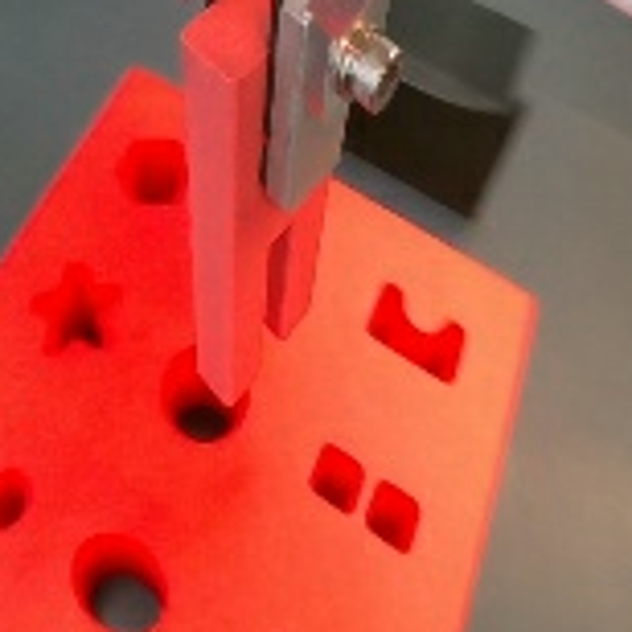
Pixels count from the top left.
The surface at (18, 506) has a depth from the camera of 0.263 m.
The camera sees the surface at (121, 211) at a depth of 0.301 m.
In the depth comparison of the surface at (281, 260) and the surface at (322, 625), the closer one is the surface at (281, 260).
